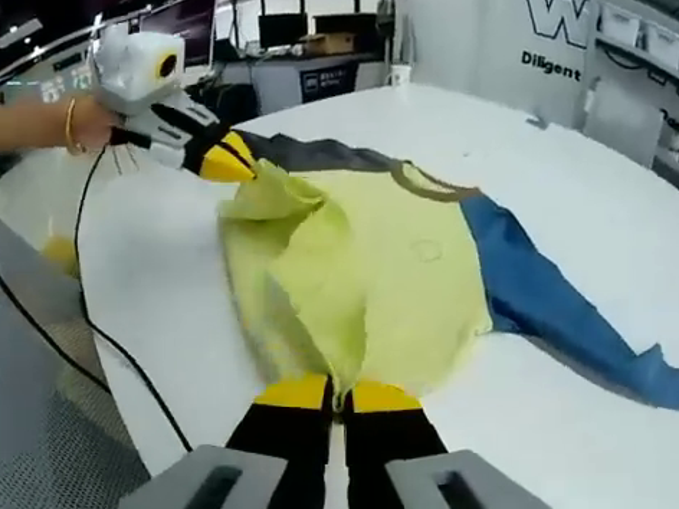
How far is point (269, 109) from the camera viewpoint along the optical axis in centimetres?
236.2

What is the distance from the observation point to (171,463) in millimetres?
149

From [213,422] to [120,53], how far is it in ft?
1.006

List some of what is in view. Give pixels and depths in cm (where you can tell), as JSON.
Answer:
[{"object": "yellow cloth", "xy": [383, 266], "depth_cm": 28.9}, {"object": "cable", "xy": [110, 338]}, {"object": "blue sleeve", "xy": [558, 302], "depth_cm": 24.0}]

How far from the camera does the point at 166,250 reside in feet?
1.035

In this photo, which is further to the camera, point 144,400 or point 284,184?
point 284,184

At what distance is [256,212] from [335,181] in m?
0.141

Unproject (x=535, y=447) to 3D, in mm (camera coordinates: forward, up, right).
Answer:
(152, -142, 142)

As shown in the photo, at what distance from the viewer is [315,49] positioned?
1.976 meters

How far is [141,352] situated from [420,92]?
40.51 inches

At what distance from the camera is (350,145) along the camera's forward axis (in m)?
0.525

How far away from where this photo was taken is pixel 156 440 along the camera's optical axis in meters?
0.159

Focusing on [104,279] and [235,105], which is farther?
[235,105]

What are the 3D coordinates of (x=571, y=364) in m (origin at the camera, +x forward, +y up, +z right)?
(0.196, -0.100, 0.204)

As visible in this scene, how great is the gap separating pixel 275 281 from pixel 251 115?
2652 mm

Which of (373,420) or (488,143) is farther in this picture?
(488,143)

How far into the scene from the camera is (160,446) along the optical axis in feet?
0.515

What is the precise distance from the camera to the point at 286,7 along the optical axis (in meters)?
3.480
